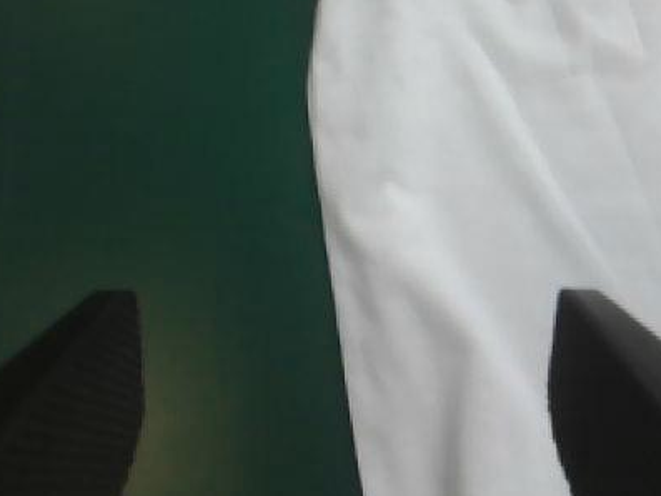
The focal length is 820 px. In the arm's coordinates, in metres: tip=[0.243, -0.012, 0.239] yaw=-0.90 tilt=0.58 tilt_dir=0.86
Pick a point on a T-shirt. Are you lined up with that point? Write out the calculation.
T-shirt: at (595, 62)
Spot straight below the gripper: (410, 319)
Offset right in the image: about 0.068 m
Offset up in the image: about 0.085 m
Image right, in the arm's axes = (cos(yaw), sin(yaw)) = (cos(-0.90), sin(-0.90)) = (0.622, -0.783)
Image up, in the arm's axes = (-sin(yaw), cos(yaw)) = (0.783, 0.622)
Move = offset right * image right + offset up * image up = 0.068 * (0.622, -0.783) + 0.085 * (0.783, 0.622) = (0.109, 0.000) m
Target = tip + move = (0.243, -0.012) + (0.109, 0.000) = (0.352, -0.012) m
Length of the move = sqrt(0.109^2 + 0.000^2) = 0.109 m
Lined up (within 0.02 m)? 0.109 >= 0.02, so no
